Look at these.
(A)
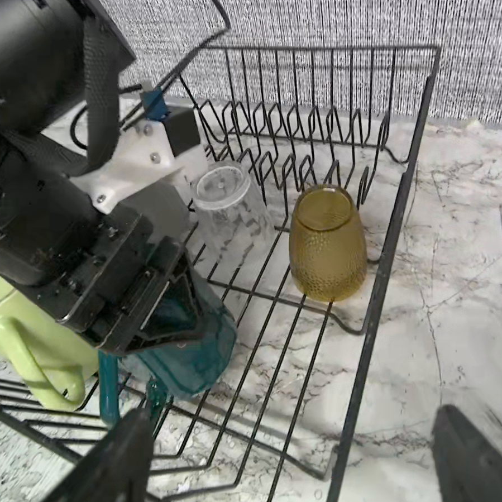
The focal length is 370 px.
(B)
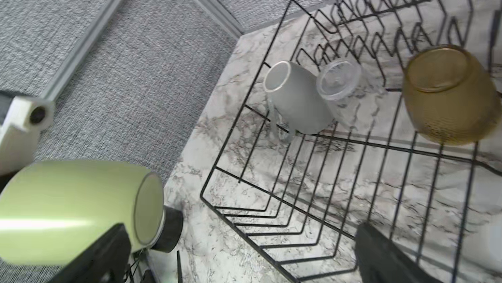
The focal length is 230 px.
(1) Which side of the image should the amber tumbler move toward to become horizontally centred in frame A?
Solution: left
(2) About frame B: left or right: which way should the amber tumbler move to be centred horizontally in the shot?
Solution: left
